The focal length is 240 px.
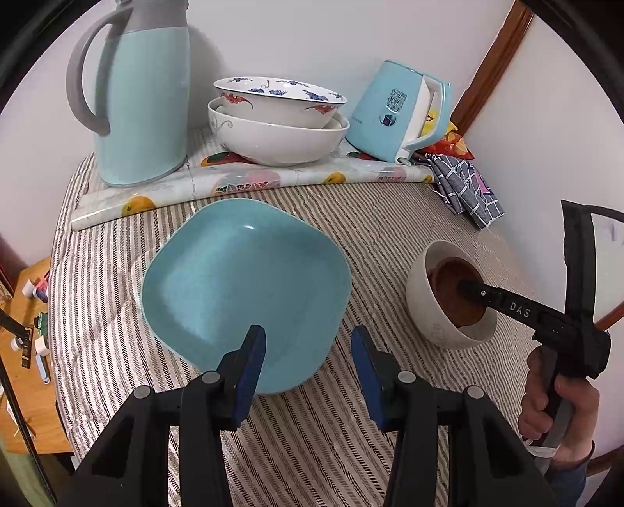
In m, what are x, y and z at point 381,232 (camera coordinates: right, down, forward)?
(0.097, -0.050, 0.303)

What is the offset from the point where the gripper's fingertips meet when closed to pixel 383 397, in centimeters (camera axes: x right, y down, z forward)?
(2.6, 0.8, -6.0)

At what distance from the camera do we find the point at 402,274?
0.273 metres

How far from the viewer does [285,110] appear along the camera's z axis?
21.5 cm

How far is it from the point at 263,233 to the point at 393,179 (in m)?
0.278

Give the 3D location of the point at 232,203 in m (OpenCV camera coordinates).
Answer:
(-0.066, -0.059, 0.196)

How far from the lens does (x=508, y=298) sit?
5.25 inches

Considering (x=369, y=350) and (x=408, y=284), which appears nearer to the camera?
(x=369, y=350)

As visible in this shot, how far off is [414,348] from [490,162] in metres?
0.739

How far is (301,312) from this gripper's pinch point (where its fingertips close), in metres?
0.063

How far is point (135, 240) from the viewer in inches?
7.45

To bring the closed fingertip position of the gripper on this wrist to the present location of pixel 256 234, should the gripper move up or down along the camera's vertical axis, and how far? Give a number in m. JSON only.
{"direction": "up", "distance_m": 0.067}

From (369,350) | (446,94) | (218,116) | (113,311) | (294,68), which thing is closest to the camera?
(369,350)

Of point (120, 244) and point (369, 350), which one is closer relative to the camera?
point (369, 350)

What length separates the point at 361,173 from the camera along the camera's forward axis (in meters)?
0.328

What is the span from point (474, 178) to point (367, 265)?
46.7 centimetres

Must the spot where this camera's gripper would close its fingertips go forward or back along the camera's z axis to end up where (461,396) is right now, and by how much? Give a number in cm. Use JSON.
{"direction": "back", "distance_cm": 6.5}

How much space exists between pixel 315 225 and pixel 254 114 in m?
0.147

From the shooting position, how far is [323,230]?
0.270 meters

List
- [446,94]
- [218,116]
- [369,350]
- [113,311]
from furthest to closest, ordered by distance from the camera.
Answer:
1. [446,94]
2. [218,116]
3. [113,311]
4. [369,350]

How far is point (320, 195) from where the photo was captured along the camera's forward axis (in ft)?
1.000

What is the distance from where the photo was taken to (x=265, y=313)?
0.186m

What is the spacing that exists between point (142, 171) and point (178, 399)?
0.255 m

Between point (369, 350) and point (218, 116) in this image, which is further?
point (218, 116)

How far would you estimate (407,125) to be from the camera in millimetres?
342

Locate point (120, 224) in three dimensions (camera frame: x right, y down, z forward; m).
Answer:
(-0.196, -0.049, 0.191)

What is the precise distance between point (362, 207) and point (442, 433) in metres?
0.299
